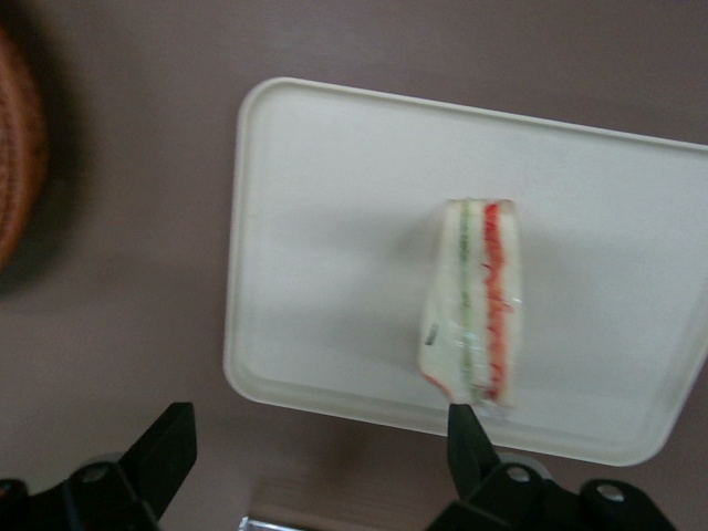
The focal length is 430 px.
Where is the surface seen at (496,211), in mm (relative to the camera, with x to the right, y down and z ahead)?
(94, -40, 291)

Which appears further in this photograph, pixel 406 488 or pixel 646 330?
pixel 406 488

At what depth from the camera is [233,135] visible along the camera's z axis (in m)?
0.320

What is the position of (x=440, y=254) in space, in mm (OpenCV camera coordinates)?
(57, -11, 293)

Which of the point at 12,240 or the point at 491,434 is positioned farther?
the point at 491,434

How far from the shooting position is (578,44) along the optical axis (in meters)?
0.283

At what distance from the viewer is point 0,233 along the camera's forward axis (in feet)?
0.977

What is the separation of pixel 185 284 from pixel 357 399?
18.0 cm

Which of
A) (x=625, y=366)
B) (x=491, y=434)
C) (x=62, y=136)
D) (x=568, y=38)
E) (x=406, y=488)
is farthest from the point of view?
(x=406, y=488)

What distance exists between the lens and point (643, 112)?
29.2 cm

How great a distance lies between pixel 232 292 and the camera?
1.179 feet

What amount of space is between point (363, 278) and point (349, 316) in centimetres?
3.6

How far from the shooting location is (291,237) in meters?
0.341

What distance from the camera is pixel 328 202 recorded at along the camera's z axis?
32.9cm

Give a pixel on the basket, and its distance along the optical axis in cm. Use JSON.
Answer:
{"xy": [17, 156], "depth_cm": 27.7}

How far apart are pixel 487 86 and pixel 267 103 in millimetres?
156

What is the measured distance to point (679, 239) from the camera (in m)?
0.315

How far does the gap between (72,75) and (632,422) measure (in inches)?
20.67
